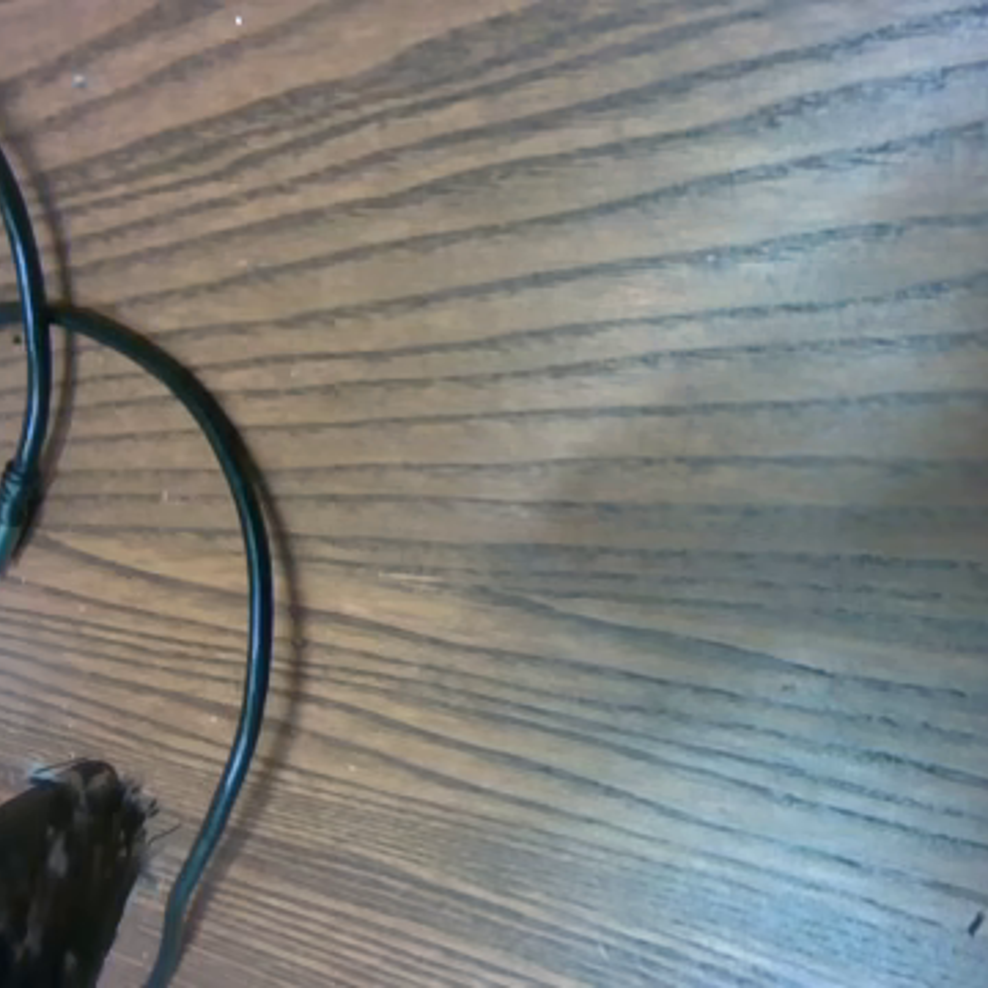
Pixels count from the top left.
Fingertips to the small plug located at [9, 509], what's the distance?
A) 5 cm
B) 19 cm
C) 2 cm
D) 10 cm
B)
